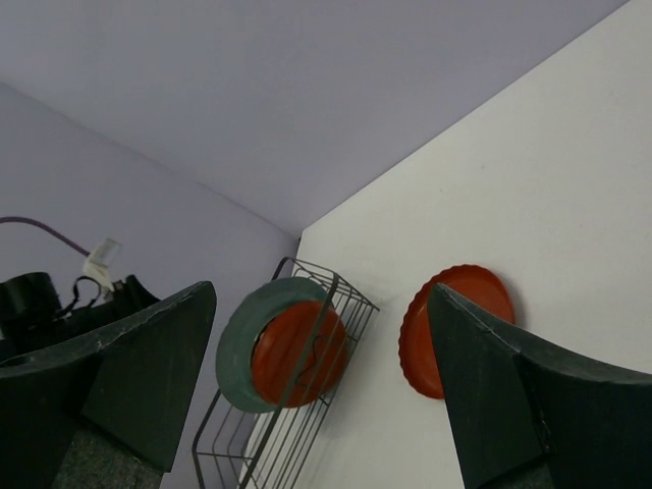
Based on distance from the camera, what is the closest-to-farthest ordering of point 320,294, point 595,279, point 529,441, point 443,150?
point 529,441 < point 595,279 < point 320,294 < point 443,150

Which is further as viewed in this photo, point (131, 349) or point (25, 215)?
point (25, 215)

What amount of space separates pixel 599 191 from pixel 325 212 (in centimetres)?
66.1

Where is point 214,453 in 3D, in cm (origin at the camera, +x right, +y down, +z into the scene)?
(-24.7, 43.4, 81.1)

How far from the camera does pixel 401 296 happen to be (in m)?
0.622

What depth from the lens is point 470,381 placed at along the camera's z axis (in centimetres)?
10.3

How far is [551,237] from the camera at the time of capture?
1.487 feet

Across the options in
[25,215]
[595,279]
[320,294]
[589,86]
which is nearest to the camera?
[595,279]

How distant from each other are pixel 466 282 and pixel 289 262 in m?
0.637

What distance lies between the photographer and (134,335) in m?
0.093

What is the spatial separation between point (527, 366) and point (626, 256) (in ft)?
1.268

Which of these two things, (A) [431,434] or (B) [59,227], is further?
(B) [59,227]

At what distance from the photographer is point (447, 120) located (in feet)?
2.374

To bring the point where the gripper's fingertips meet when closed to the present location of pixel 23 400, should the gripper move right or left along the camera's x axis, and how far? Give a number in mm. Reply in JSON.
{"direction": "left", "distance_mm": 41}

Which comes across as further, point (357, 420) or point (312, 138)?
point (312, 138)

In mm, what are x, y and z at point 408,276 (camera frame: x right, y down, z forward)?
(115, 55, 633)

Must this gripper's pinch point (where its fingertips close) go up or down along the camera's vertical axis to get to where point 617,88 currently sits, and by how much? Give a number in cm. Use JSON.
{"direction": "up", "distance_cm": 20.3}

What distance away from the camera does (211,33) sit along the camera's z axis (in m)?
0.669

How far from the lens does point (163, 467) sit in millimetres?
107

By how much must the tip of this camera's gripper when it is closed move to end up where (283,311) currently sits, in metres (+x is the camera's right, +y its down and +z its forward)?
(-0.068, 0.081, 0.430)

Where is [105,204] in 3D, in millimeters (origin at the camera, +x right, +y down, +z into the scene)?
(-506, -83, 873)

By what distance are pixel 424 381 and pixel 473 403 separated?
0.431 meters

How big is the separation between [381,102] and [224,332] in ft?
1.563

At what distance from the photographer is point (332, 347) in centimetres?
62.0

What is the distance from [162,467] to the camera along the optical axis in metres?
0.106

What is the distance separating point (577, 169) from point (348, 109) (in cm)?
41.4

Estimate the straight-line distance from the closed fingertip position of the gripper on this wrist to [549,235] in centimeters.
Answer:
39.8
